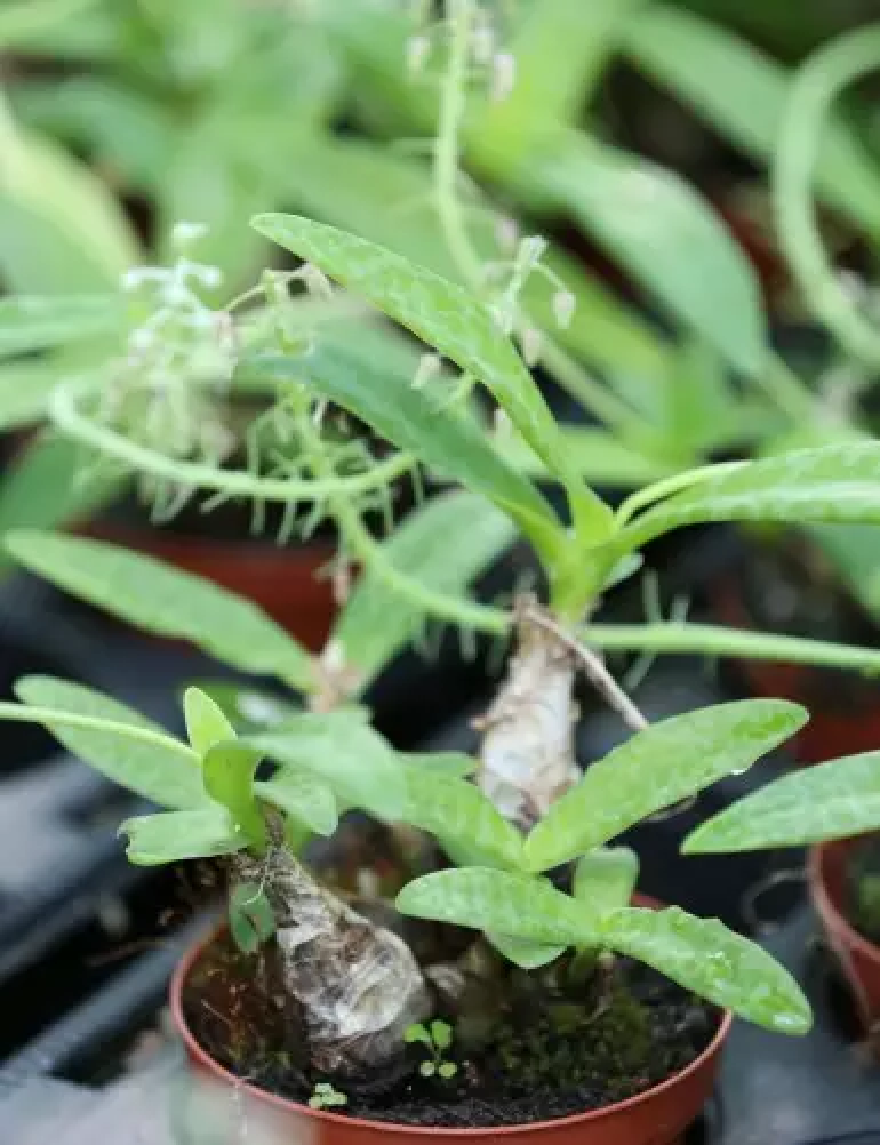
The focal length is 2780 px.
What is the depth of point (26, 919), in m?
0.56
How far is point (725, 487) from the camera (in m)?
0.43
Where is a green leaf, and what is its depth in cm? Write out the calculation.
Location: (442, 330)
Edge pixels: (259, 215), (611, 517)
Size in the image = sqrt((611 - 259)^2 + (517 - 215)^2) = 464 px
True size: about 7.1 cm
Distance from the camera = focal length * true size / size in the image = 2780 * 7.1 / 464 = 42.5 cm
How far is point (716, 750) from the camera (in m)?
0.42
